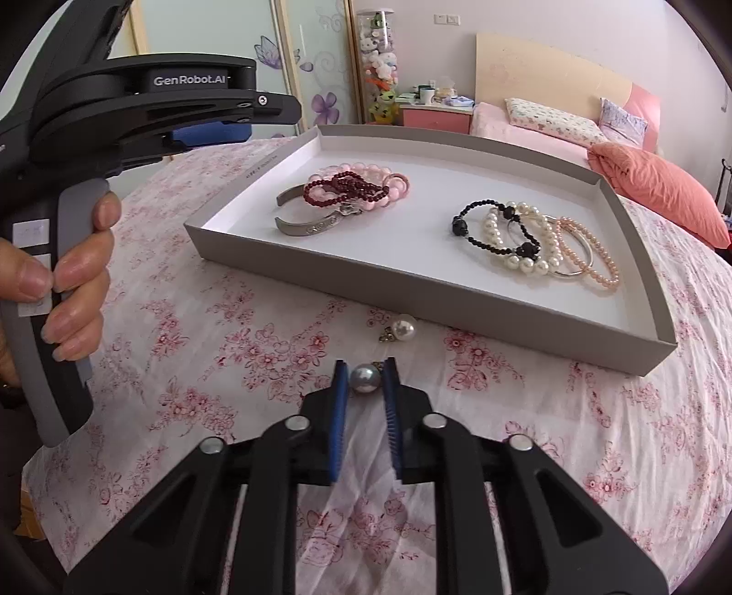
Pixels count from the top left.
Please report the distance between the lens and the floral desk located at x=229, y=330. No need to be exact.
about 0.15 m

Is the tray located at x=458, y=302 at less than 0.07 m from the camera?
no

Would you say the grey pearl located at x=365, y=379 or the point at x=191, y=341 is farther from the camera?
the point at x=191, y=341

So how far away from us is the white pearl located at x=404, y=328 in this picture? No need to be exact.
about 0.13 m

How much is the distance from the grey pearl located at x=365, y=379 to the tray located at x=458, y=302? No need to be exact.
about 0.05 m

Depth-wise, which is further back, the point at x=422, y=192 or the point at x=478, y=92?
the point at x=478, y=92

